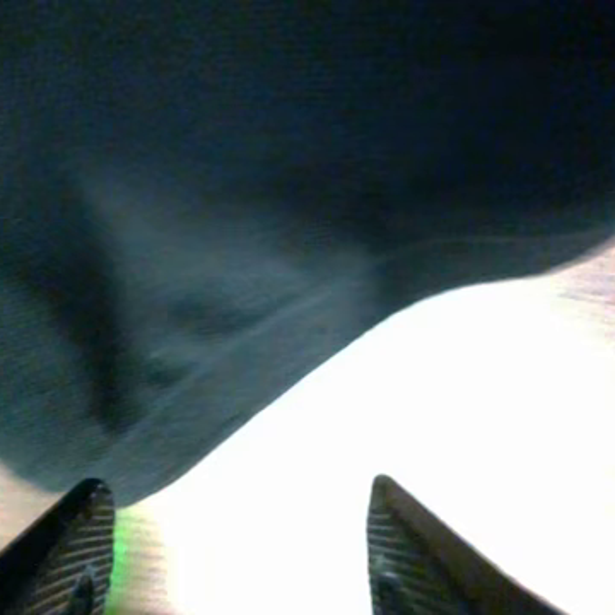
### Q: lateral offset of the black fabric at (60, 212) from the end effector's fingertips.
The left-right offset of the black fabric at (60, 212) with respect to the end effector is 1.0 in to the left.

